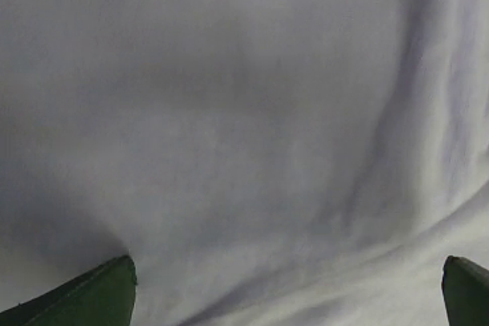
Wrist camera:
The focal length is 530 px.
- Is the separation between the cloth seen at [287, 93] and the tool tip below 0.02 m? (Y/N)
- N
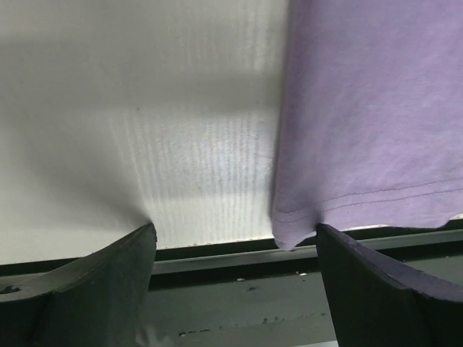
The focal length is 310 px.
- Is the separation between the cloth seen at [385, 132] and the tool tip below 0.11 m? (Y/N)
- Y
